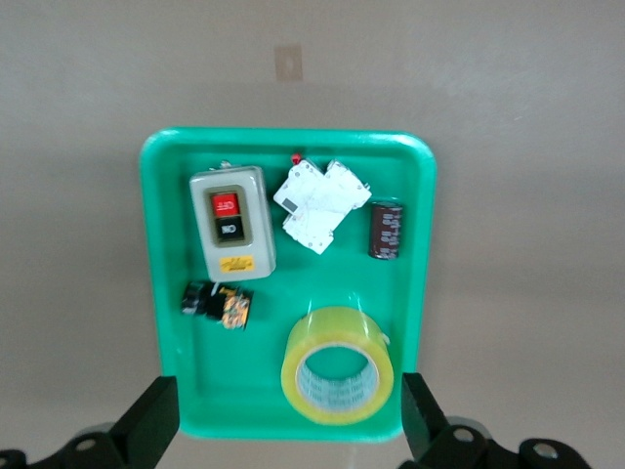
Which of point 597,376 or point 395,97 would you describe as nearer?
point 395,97

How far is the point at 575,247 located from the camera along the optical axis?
0.379 m

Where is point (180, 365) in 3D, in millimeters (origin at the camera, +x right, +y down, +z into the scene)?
(-144, 135, 401)

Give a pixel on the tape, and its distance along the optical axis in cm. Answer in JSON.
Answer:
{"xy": [294, 369], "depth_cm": 36.8}

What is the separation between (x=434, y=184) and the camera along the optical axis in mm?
335

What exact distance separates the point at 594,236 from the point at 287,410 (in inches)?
14.76

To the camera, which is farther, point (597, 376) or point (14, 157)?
point (597, 376)

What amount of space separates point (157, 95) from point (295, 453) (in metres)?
0.430

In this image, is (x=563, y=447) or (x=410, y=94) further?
(x=410, y=94)

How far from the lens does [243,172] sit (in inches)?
12.32

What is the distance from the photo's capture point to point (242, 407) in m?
0.437

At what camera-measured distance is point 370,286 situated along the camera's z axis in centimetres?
39.4

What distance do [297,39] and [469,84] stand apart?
0.158m

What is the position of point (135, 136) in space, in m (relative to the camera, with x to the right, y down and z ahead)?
(-0.169, -0.096, 0.354)

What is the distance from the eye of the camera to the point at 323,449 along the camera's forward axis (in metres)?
0.461

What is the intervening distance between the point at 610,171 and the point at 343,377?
341 mm

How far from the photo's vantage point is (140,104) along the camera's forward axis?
13.58 inches

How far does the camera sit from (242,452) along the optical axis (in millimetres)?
463
